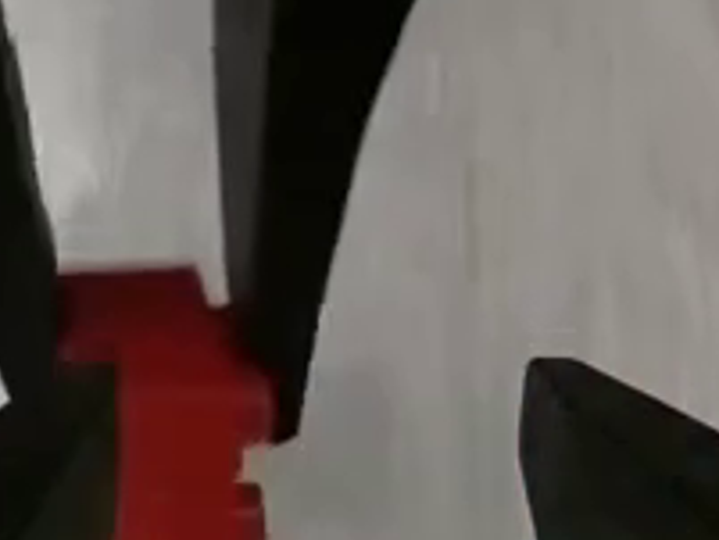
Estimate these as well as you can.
Depth of the spot at pixel (713, 345) from the viewer?
A. 0.199 meters B. 0.282 meters
-> B. 0.282 meters
Say the depth of the spot at pixel (69, 30).
A. 0.290 meters B. 0.489 meters
-> A. 0.290 meters
Camera-to-spot at pixel (685, 509) range?
A. 0.383 meters B. 0.080 meters C. 0.839 meters D. 0.175 meters
-> B. 0.080 meters
How far away from the viewer does the spot at pixel (466, 101) sit?
A. 0.300 meters B. 0.199 meters
-> A. 0.300 meters
Depth estimate for the spot at pixel (588, 116), please.
A. 1.261 meters B. 0.149 meters C. 0.619 meters D. 0.304 meters
-> D. 0.304 meters
Not the pixel distance, the real one: how far is the spot at pixel (685, 509) from the spot at pixel (69, 30)?
A. 0.145 meters B. 0.244 meters
-> B. 0.244 meters
If I'm looking through this camera, how far away is the spot at pixel (706, 30)?
A. 0.203 meters B. 0.512 meters C. 0.322 meters D. 0.128 meters
-> C. 0.322 meters
